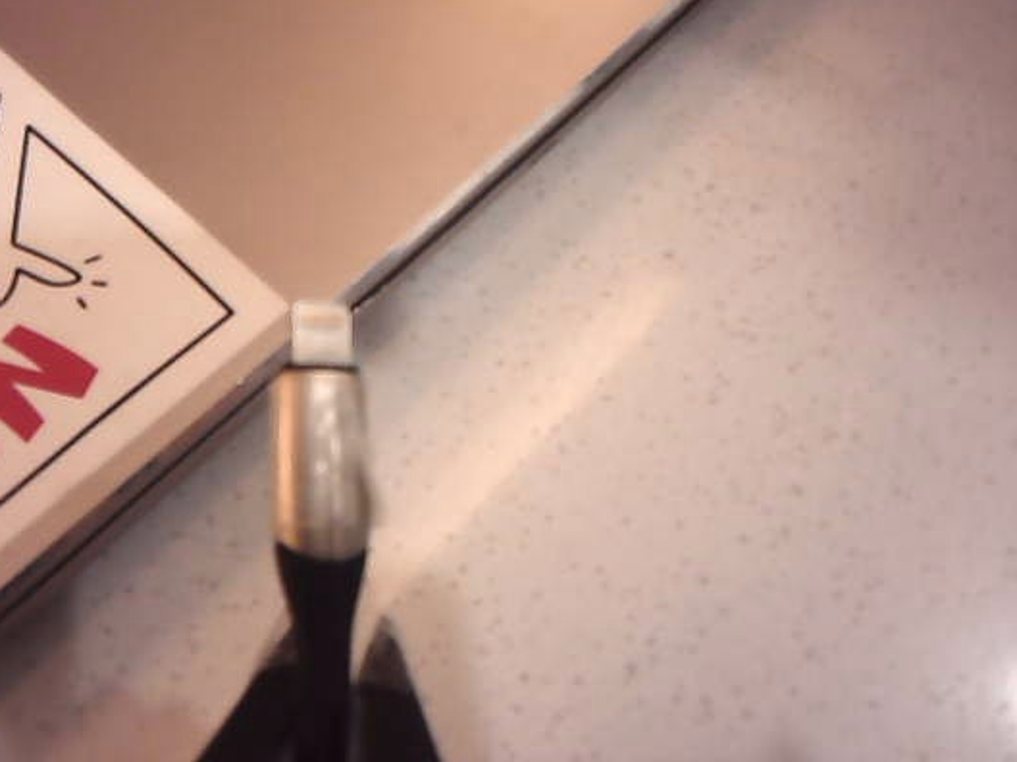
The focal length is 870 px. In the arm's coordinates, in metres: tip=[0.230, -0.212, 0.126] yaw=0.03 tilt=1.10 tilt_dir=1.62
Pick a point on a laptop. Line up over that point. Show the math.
Laptop: pixel (139, 93)
Where the gripper would land: (337, 652)
Error right in the picture ≈ -0.049 m
Error up in the picture ≈ 0.108 m
Picture right, in the arm's axes = (cos(yaw), sin(yaw)) = (cos(0.03), sin(0.03)) = (1.000, 0.030)
Picture up, in the arm's axes = (-sin(yaw), cos(yaw)) = (-0.030, 1.000)
Move = error right · picture right + error up · picture up = -0.049 · (1.000, 0.030) + 0.108 · (-0.030, 1.000) = (-0.052, 0.107) m
New position = tip + move = (0.230, -0.212) + (-0.052, 0.107) = (0.178, -0.105) m
Length of the move = √((-0.052)² + 0.107²) = 0.119 m
Lined up to begin with (within 0.02 m)? 0.119 ≥ 0.02, so no
